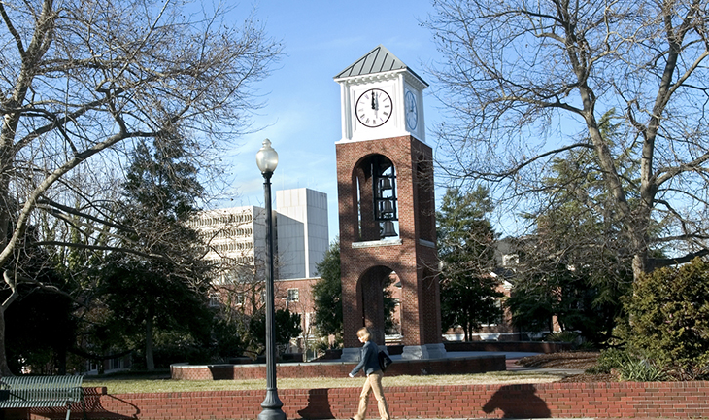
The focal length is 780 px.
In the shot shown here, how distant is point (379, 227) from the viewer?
114 ft

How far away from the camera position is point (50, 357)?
40.7 meters

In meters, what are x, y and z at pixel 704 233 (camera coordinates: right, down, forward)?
(7.69, 0.52, 17.20)

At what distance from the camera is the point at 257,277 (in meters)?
47.8

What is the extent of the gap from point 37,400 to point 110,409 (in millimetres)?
1369

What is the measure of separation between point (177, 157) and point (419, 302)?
15.9 meters

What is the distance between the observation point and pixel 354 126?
33652mm

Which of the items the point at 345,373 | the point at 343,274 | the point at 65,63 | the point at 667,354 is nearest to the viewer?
the point at 667,354

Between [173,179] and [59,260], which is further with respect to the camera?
[59,260]

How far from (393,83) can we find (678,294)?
68.6 feet

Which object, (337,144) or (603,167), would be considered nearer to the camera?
(603,167)

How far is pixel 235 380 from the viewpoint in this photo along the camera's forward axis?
91.0 ft

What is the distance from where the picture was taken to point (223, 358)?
41422 mm

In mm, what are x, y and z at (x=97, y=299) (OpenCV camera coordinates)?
(-13589, 4753, 41299)

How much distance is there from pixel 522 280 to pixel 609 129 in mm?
4988

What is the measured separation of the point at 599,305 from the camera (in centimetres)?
4381

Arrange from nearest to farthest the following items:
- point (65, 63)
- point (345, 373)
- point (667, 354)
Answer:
1. point (667, 354)
2. point (65, 63)
3. point (345, 373)

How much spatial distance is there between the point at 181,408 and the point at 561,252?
8992 millimetres

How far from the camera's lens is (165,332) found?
44.6 metres

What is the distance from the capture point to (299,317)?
4700 centimetres

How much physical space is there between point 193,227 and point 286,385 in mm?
13346

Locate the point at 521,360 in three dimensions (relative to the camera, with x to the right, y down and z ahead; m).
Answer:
(7.01, 6.31, 32.91)

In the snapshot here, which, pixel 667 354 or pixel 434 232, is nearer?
pixel 667 354
